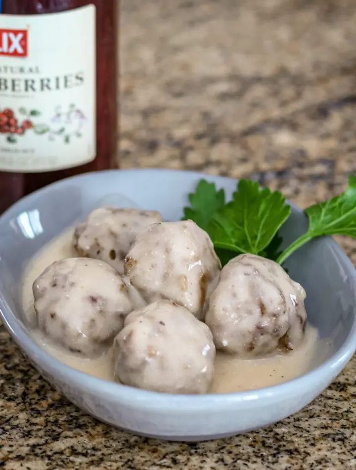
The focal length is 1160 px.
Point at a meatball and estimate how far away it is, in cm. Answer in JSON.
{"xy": [81, 304], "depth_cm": 43.7}
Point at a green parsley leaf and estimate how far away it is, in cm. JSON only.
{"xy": [248, 219], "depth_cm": 50.8}
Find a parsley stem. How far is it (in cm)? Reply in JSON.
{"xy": [294, 247], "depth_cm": 49.1}
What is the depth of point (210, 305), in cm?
44.1
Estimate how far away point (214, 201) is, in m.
0.524
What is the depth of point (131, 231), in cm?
48.2
